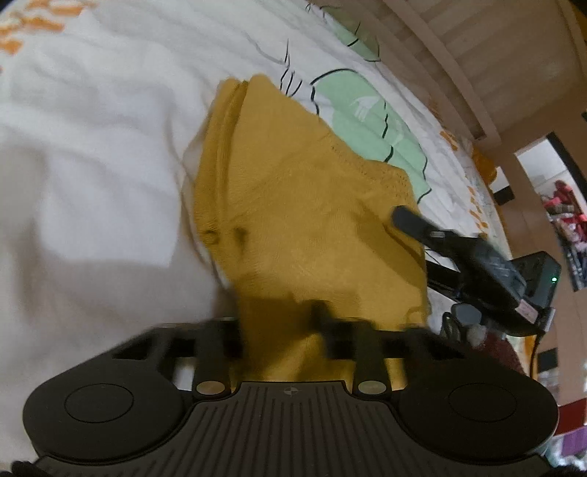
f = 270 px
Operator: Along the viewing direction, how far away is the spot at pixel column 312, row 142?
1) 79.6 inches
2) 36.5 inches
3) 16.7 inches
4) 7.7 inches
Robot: 4
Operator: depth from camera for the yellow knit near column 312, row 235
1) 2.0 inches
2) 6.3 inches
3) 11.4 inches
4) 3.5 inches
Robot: 2
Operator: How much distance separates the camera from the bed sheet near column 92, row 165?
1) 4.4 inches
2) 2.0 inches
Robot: 1
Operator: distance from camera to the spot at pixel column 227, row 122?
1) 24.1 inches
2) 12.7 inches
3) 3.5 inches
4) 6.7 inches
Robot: 4
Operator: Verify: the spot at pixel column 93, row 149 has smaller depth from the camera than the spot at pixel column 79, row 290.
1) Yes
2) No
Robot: 2
